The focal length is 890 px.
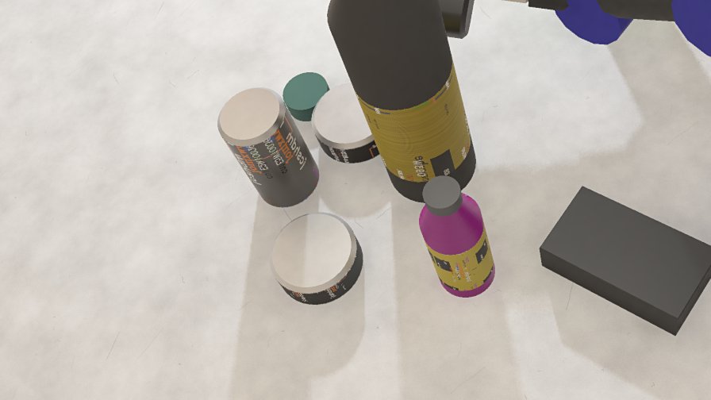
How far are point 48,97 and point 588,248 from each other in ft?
2.20

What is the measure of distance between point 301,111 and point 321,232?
16.2cm

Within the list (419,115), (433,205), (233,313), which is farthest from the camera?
(233,313)

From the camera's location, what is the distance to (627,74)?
0.88 meters

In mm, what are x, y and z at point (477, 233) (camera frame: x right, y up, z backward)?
(99, -27, -723)

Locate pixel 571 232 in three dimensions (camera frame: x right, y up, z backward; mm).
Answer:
(188, -29, -770)

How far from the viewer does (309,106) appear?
933 mm

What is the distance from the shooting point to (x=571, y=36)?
0.92m

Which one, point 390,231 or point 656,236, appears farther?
point 390,231

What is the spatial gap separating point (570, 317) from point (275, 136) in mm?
307

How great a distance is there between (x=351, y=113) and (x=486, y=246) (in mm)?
224

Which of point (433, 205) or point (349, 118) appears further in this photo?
point (349, 118)

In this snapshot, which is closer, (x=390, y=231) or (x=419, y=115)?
(x=419, y=115)

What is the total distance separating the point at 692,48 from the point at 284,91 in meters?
0.42

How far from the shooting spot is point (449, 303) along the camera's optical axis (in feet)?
2.64

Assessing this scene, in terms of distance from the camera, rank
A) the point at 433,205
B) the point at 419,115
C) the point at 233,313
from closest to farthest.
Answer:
the point at 433,205, the point at 419,115, the point at 233,313

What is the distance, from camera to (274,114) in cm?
80.7

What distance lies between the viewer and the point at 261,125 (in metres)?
0.81

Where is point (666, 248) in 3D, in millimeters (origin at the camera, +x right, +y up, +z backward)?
(260, -40, -742)

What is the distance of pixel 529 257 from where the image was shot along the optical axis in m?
0.81

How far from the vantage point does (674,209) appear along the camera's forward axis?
79.7 centimetres

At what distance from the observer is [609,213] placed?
77.0 cm

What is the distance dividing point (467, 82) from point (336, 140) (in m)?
0.16
